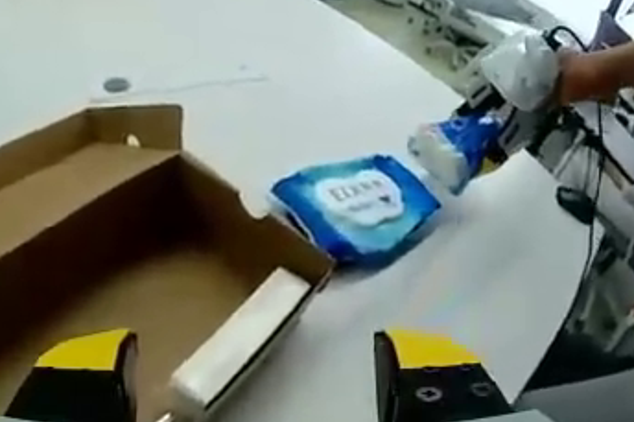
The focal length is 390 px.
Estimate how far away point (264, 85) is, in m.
0.606
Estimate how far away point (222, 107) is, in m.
0.532
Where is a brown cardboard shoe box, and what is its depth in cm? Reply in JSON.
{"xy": [87, 227], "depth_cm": 26.0}
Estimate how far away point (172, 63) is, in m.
0.600
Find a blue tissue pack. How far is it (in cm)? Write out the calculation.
Position in the image: (362, 209)
Endpoints: (320, 165), (404, 249)
Apparent span = sqrt((404 - 320)^2 + (249 - 165)^2) = 119 px
Real span: about 12.6 cm
Depth = focal length * real span / apparent span = 390 * 12.6 / 119 = 41.3 cm
